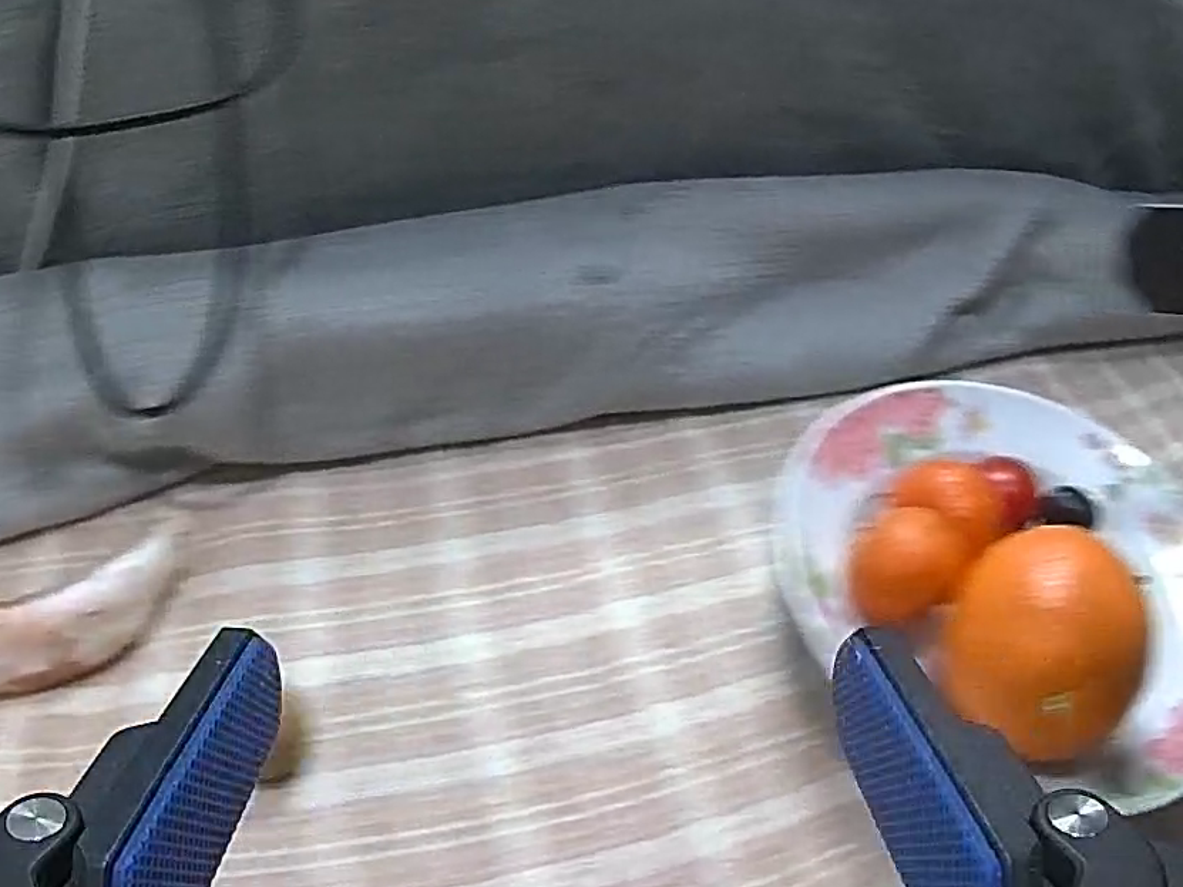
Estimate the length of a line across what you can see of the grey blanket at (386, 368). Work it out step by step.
Actual size ≈ 7.8 cm
Endpoints: (367, 228), (397, 448)
Apparent size = √((397 - 367)² + (448 - 228)²) = 222 px
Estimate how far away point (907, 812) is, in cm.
8.7
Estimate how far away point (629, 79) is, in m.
0.309
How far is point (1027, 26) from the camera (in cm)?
33.7
